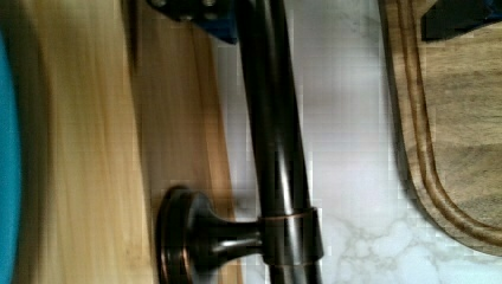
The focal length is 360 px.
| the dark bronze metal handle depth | 5 inches. |
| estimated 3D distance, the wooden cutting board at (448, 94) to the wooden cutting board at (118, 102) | 7 inches. |
